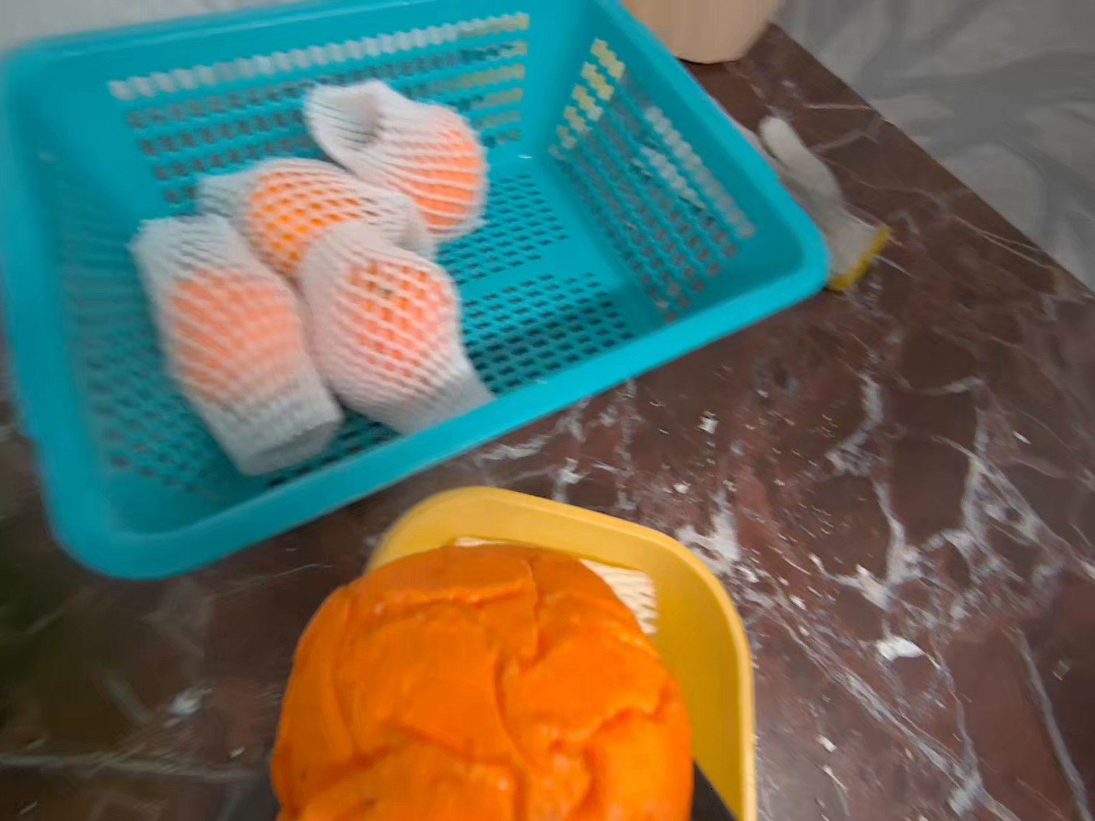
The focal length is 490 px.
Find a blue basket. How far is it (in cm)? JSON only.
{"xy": [643, 243], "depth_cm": 33.4}
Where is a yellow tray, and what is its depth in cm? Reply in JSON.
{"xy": [702, 643], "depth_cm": 22.0}
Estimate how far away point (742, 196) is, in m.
0.27
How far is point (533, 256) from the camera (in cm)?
36.0
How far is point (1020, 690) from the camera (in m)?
0.28
